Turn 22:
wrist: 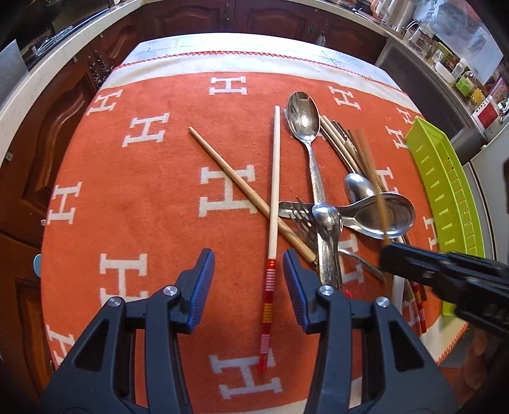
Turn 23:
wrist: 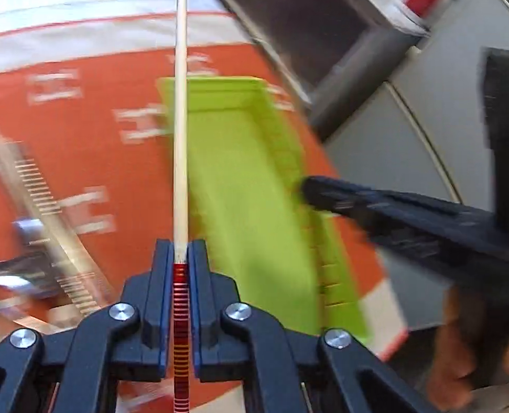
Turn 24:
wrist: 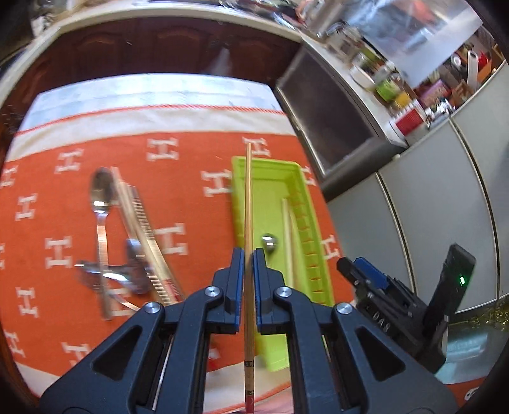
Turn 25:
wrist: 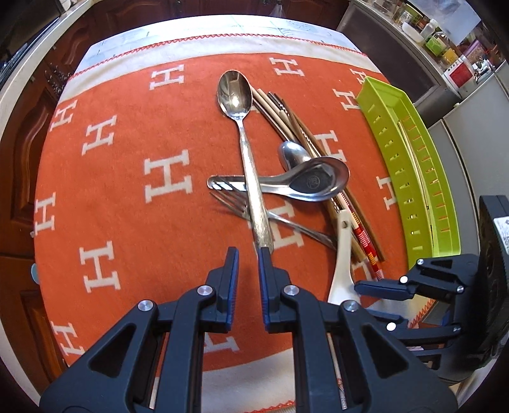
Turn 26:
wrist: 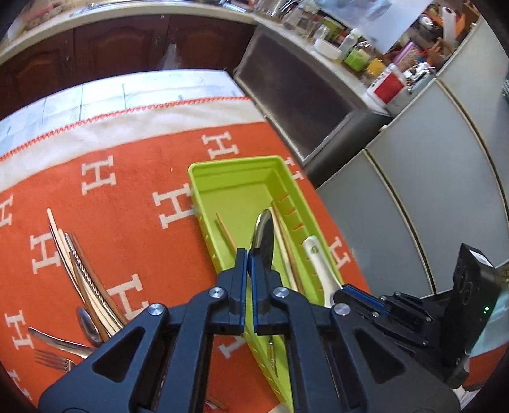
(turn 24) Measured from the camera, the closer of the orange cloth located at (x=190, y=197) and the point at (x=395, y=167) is the orange cloth located at (x=190, y=197).
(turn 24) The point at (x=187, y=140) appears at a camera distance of 31cm.
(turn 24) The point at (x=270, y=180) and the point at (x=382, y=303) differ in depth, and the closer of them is the point at (x=382, y=303).
